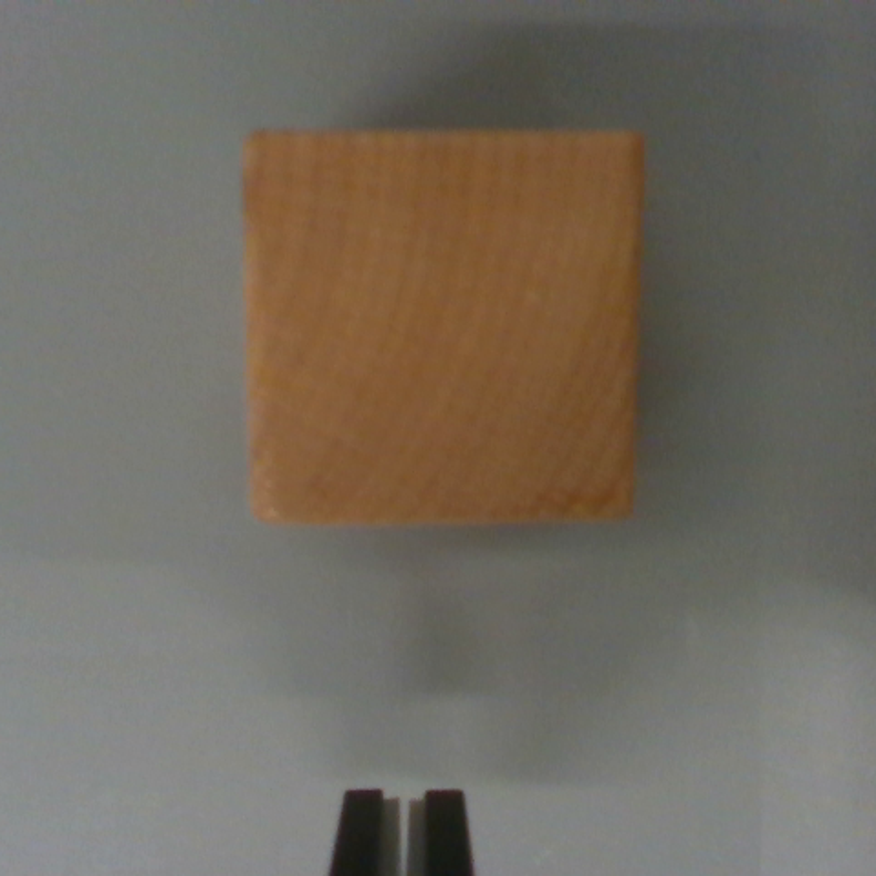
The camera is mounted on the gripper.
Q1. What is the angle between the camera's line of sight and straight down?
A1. 6 degrees

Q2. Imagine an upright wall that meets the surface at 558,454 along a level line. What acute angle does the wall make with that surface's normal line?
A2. 1 degree

